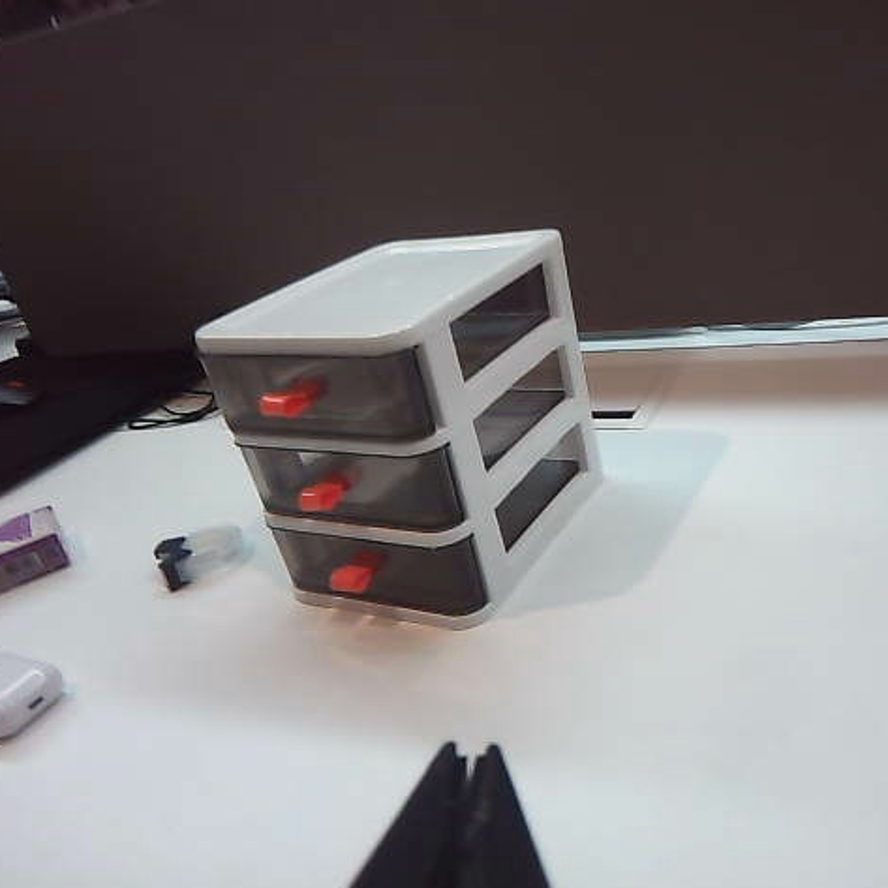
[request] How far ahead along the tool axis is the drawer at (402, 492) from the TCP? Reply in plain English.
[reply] The drawer at (402, 492) lies ahead of the gripper tips, along the gripper axis, by 26.8 cm.
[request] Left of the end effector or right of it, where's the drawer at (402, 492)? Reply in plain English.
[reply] The lateral correction needed for the drawer at (402, 492) is to the left.
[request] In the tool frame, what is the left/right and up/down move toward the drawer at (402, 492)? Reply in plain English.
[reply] The in-plane displacement from the gripper axis to the drawer at (402, 492) amounts to 6.8 cm left and 14.6 cm down.
